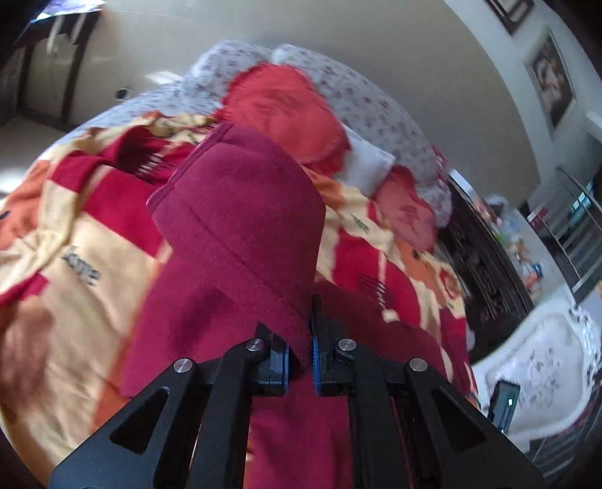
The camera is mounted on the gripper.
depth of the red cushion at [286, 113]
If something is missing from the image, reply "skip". 22.1 in or so.
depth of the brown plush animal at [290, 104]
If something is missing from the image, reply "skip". skip
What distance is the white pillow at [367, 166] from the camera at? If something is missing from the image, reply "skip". About 28.5 in.
